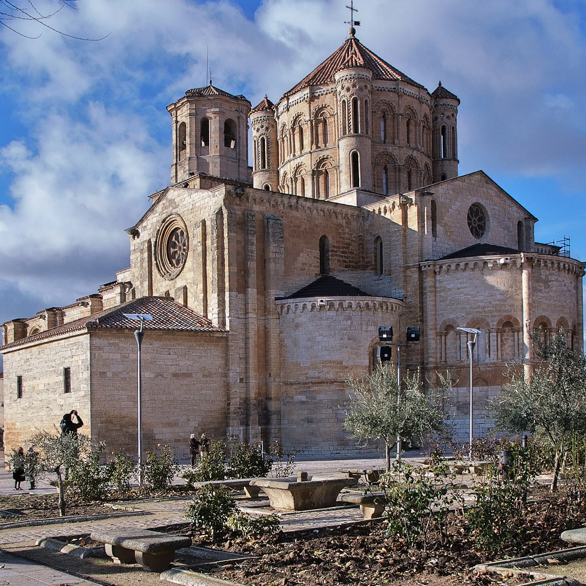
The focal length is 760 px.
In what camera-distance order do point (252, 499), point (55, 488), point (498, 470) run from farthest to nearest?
1. point (55, 488)
2. point (252, 499)
3. point (498, 470)

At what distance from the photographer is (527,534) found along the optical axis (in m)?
10.3

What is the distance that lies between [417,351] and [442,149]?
15025 millimetres

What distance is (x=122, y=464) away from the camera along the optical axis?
57.8 ft

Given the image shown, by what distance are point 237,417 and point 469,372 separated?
30.2 feet

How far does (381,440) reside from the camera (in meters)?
30.2

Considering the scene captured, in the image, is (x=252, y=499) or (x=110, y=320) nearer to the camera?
(x=252, y=499)

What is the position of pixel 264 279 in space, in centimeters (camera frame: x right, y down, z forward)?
(-117, -56, 3173)

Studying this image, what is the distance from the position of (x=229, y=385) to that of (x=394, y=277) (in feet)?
29.3

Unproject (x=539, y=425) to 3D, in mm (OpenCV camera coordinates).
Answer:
(6104, 3280, 18891)

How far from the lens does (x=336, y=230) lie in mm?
35125

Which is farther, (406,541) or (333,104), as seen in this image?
(333,104)

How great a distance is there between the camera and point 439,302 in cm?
3219

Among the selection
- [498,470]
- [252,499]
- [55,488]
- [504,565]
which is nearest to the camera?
[504,565]

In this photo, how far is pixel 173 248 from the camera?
117 ft

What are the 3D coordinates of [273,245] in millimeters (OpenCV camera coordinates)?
(-800, -1950, 31641)

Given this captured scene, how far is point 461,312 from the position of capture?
31.6 metres

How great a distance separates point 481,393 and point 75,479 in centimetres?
1896

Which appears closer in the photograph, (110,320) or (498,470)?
(498,470)

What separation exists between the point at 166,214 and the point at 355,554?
27.8m

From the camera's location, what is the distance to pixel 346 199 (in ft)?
123

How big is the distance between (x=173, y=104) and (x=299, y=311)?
46.7ft

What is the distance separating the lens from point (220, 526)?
1146 centimetres
